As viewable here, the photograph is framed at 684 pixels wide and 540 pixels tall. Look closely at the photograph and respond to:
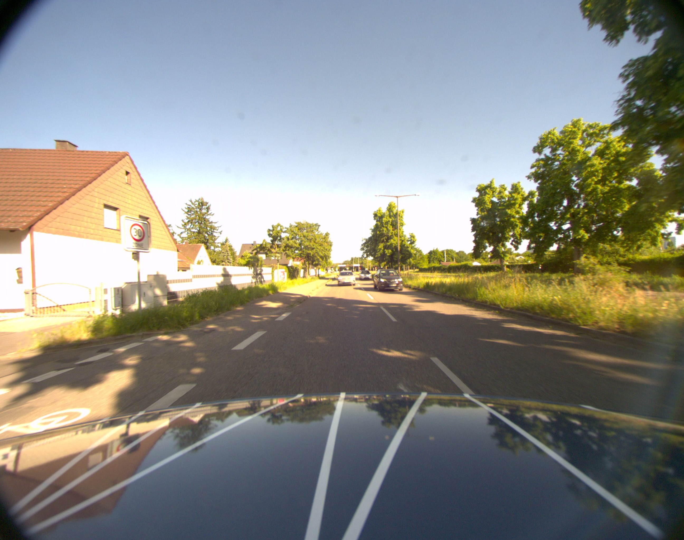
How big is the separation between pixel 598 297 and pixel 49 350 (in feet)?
43.5

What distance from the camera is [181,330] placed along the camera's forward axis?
7162mm

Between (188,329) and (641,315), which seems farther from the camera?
(188,329)

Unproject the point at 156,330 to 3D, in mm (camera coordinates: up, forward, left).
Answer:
(-1609, 6645, 5159)

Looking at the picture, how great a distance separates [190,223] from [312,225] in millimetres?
47272

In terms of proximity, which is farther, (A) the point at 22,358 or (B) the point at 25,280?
(B) the point at 25,280

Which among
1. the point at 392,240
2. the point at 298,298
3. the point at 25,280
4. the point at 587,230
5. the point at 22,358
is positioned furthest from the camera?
the point at 392,240

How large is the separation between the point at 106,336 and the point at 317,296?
1123 centimetres

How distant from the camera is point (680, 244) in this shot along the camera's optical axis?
2618cm

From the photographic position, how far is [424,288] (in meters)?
16.3

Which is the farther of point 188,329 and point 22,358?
point 188,329

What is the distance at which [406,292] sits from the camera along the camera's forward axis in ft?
56.1

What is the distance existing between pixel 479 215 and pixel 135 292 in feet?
135

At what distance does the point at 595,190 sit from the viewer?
71.3ft

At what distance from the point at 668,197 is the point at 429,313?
6055mm

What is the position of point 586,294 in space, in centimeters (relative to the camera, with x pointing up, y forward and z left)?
(-56, 628, -635)

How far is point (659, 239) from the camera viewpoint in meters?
17.8

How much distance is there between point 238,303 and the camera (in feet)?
36.5

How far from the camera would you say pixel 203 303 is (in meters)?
8.63

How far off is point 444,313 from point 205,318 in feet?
28.1

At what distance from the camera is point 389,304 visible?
11482 mm

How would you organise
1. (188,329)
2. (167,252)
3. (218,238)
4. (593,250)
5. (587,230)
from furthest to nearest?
(218,238) → (593,250) → (587,230) → (167,252) → (188,329)

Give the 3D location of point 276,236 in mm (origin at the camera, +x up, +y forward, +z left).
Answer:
(3024, 20341, 5651)
